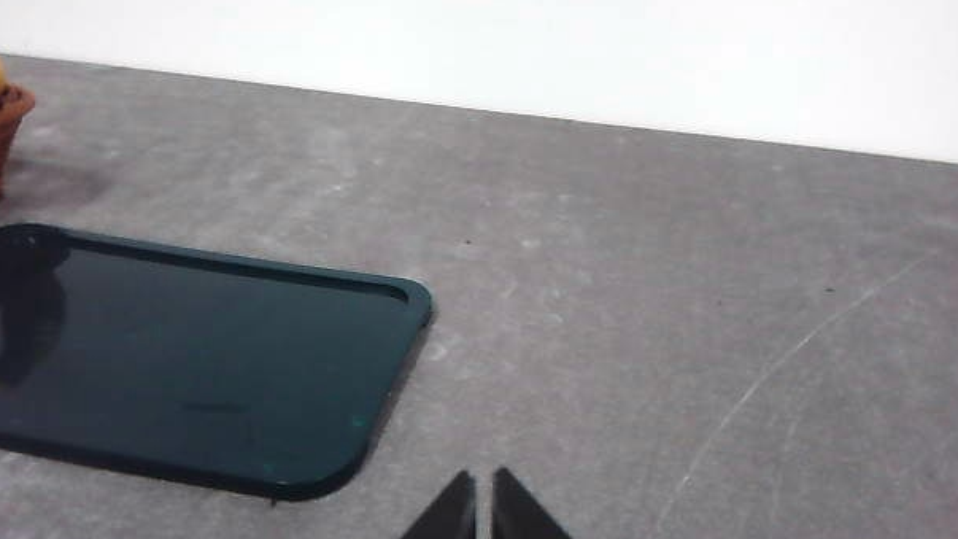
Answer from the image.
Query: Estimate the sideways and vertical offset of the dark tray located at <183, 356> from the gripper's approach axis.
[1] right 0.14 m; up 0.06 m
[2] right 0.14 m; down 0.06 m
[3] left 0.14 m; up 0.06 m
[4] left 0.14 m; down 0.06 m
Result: [4]
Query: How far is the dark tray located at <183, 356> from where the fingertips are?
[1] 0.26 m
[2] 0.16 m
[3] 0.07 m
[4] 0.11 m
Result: [1]
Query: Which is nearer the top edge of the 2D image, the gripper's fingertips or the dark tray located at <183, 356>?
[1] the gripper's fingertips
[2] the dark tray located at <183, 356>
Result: [2]
